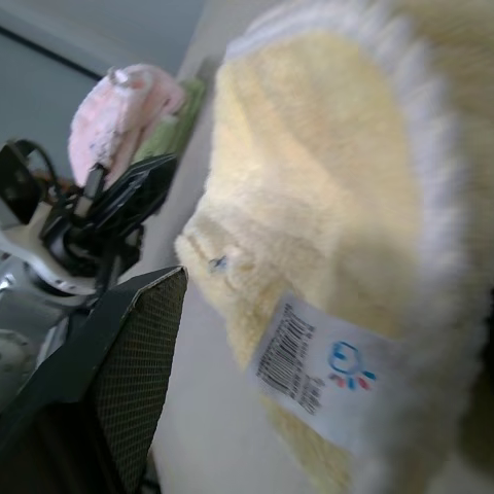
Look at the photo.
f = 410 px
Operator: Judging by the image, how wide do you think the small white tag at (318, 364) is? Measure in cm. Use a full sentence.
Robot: To grasp the small white tag at (318, 364), the gripper must open about 2.4cm.
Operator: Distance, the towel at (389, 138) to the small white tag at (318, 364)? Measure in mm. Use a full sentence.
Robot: As the crow flies, the towel at (389, 138) to the small white tag at (318, 364) is 48mm.
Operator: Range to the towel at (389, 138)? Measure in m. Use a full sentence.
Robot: From the viewpoint of this photo, the towel at (389, 138) is 0.076m away.
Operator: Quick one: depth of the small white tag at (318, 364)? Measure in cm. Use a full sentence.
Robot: The small white tag at (318, 364) is at a depth of 8.6cm.
